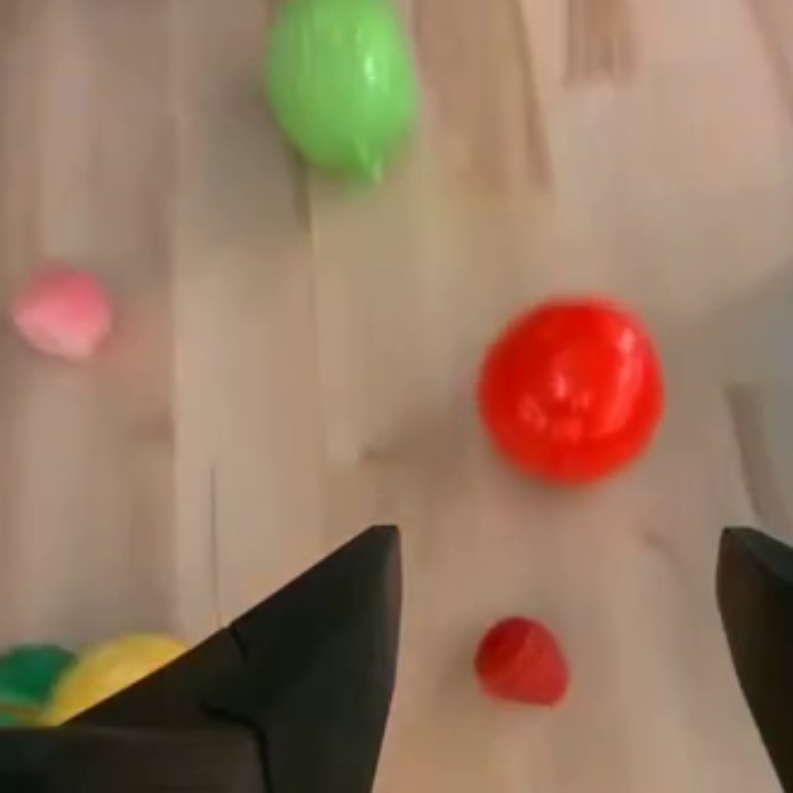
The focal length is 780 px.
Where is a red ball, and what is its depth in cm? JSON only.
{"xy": [572, 390], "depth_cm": 20.9}
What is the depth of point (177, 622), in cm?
22.1
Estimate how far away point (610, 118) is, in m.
0.290
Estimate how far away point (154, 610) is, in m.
0.222
